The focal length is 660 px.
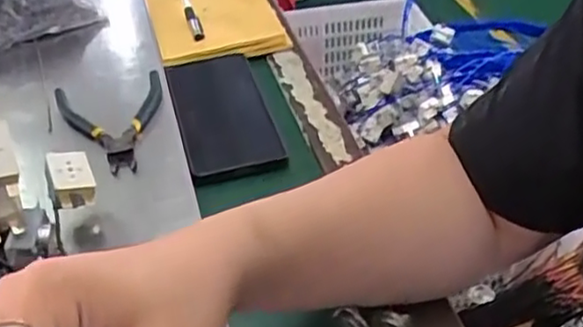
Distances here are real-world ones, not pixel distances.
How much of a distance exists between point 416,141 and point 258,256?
0.541 feet

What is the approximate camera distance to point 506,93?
38.5 cm

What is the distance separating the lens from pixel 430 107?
1.134 meters

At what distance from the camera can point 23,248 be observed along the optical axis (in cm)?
40.6

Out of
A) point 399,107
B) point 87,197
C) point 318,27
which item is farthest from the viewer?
point 318,27

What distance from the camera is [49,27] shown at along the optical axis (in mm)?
670

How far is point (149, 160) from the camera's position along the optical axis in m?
0.515

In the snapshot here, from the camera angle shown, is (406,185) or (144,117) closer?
(406,185)

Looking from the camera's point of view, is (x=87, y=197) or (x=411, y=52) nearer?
(x=87, y=197)

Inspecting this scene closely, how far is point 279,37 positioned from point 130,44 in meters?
0.162

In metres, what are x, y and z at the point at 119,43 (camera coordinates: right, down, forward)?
(-0.182, -0.126, 0.699)

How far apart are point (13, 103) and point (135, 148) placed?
24.5cm

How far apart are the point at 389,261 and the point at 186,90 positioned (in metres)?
0.342

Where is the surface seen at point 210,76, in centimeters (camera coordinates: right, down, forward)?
(-8.0, -8.5, 65.3)

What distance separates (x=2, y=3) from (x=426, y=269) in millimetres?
480

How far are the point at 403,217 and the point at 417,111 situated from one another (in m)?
0.775

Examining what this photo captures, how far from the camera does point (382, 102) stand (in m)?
1.194

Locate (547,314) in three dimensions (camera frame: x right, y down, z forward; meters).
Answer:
(0.402, 0.237, 1.049)

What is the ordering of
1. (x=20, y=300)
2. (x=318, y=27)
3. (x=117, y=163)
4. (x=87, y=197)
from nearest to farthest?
(x=20, y=300) → (x=87, y=197) → (x=117, y=163) → (x=318, y=27)

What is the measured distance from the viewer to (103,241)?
48.5 cm

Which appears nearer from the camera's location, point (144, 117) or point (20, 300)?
point (20, 300)

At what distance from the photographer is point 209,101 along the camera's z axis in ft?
2.168

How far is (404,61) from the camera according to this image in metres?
1.157
